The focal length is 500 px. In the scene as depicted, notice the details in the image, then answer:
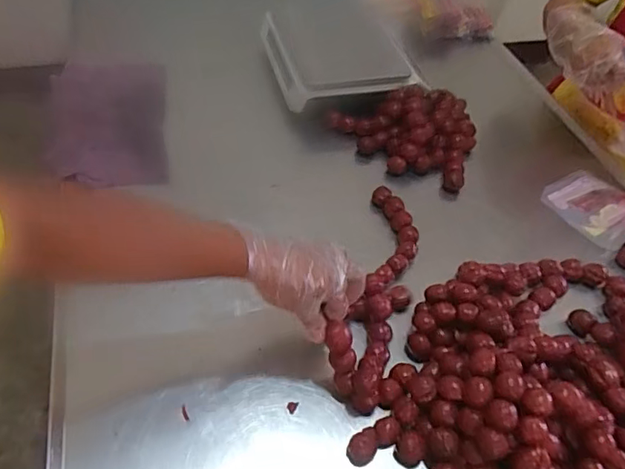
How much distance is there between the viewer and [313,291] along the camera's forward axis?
1.941 ft

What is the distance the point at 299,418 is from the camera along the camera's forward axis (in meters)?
0.67

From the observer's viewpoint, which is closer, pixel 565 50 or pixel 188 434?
pixel 188 434

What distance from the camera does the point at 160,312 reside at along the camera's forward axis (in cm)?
69.7

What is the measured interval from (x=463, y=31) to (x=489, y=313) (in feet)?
2.86

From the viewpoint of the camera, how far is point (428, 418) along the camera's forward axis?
0.65m

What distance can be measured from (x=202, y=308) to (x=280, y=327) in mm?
122

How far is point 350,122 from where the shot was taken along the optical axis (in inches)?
40.96

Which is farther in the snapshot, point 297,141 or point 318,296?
point 297,141

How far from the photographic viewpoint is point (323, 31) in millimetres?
1325

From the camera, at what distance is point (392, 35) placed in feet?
4.34

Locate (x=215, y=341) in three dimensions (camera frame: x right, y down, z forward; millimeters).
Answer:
(-148, 159, 732)

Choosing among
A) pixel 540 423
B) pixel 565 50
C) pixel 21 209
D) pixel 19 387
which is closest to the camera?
pixel 21 209

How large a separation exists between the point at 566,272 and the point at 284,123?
0.61 metres

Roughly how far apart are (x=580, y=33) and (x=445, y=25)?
430 mm

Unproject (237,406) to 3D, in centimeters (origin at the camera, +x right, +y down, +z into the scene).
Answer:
(-10.4, 23.0, 66.5)

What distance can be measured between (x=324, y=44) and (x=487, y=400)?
1.02 m

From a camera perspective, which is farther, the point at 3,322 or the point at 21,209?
the point at 3,322

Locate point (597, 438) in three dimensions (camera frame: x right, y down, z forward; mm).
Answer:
(329, 238, 623)

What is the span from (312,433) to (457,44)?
3.569ft

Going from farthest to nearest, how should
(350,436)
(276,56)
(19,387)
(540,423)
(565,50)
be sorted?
(19,387), (276,56), (565,50), (350,436), (540,423)

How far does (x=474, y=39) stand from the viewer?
1.34 metres

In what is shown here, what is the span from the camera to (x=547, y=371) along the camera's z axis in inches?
27.80
